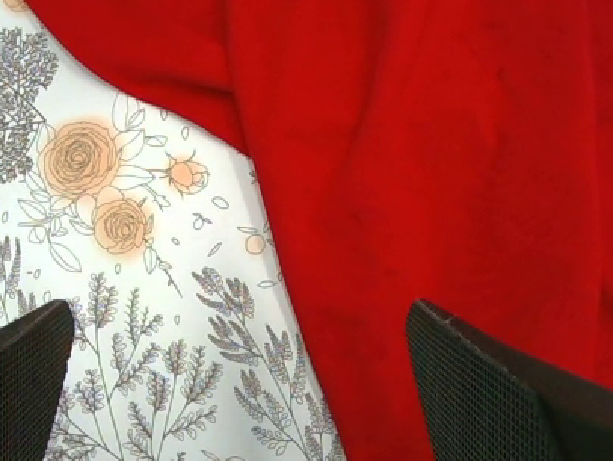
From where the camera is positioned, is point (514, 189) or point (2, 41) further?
point (2, 41)

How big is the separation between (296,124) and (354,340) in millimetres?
93

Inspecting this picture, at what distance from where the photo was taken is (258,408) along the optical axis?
25.1 cm

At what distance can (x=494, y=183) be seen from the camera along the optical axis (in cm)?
25.0

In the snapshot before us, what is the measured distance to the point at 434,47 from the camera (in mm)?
259

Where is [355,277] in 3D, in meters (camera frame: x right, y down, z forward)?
(0.020, 0.019, 0.246)

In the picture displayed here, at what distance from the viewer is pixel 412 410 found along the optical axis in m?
0.234

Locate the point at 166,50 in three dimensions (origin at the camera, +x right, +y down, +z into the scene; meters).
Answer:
(-0.066, -0.085, 0.277)

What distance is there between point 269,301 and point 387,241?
58mm

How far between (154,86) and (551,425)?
0.805 ft

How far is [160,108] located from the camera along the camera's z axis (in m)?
0.283

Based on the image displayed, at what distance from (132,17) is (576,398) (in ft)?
0.870

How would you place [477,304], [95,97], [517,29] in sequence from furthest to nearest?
1. [95,97]
2. [517,29]
3. [477,304]

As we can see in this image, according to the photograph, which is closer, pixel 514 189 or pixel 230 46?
pixel 514 189

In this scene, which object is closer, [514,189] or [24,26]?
[514,189]

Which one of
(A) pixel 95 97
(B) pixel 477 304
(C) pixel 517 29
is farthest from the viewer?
(A) pixel 95 97

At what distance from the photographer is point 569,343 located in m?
0.225

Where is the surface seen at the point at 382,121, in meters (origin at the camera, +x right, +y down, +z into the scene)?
(0.030, -0.044, 0.247)

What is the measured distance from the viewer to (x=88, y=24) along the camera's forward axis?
0.286 metres

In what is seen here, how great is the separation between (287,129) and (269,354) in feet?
0.318

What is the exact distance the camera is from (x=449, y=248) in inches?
9.75

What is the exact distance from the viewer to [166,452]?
249 millimetres

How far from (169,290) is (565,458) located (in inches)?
8.20
